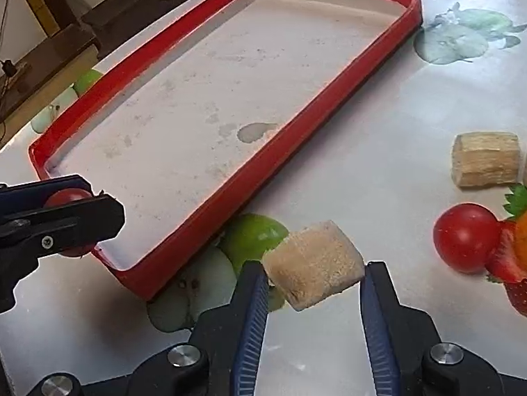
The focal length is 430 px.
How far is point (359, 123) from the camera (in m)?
0.279
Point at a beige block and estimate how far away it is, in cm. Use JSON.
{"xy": [482, 157], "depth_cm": 21.0}
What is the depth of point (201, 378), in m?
0.073
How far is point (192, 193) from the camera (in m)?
0.270
